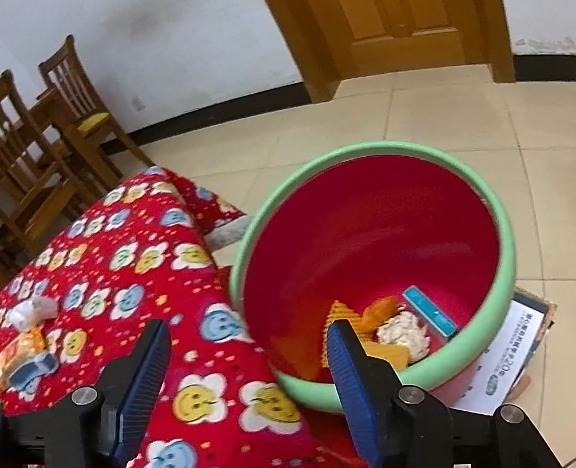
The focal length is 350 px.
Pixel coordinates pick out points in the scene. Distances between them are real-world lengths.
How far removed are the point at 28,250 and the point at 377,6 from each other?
1797 millimetres

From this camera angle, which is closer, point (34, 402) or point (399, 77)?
point (34, 402)

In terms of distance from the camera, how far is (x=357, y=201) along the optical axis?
1.221ft

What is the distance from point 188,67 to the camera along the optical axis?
171.1cm

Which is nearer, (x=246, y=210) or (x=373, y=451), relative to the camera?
(x=373, y=451)

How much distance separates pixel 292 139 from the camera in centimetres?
151.1

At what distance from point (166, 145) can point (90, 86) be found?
659 mm

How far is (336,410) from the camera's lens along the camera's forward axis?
0.642ft

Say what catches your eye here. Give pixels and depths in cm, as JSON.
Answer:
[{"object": "orange scrap", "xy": [379, 310], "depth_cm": 43.3}, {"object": "blue packet", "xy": [429, 310], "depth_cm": 41.0}, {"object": "white tissue wad", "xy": [401, 330], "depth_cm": 41.5}]

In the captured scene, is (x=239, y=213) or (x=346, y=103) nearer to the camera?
(x=239, y=213)

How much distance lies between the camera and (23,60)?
1.910 metres

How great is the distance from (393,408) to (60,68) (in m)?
2.160

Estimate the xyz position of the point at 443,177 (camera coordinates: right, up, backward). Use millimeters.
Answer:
(142, 51, -297)

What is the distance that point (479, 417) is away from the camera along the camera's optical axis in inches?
2.76

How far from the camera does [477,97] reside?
1203 millimetres

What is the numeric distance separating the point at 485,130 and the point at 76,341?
1287mm

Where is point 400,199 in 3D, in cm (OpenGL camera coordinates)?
(11.7, 3.6, -35.6)

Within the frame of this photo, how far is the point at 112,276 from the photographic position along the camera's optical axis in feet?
1.051
